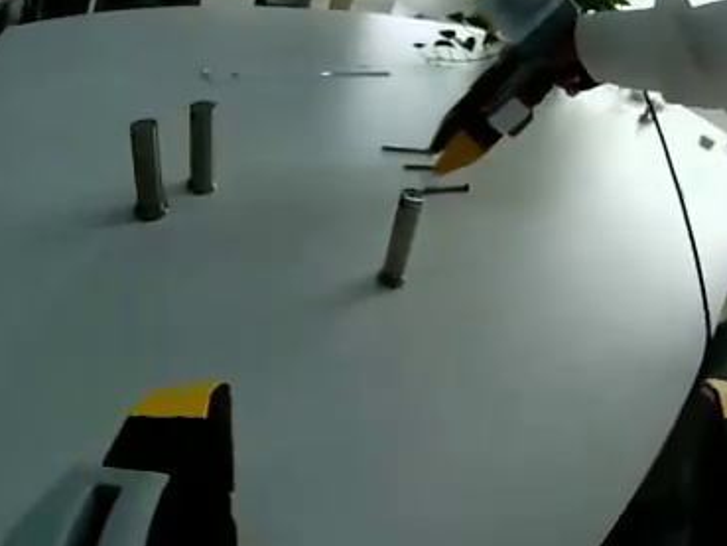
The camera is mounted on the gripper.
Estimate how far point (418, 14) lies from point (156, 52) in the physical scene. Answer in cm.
345.8 centimeters
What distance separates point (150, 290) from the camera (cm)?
21.8 centimeters
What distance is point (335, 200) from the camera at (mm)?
317 millimeters
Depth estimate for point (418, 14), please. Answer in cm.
323.2 centimeters
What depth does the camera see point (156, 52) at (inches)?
20.4 inches
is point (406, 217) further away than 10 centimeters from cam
yes
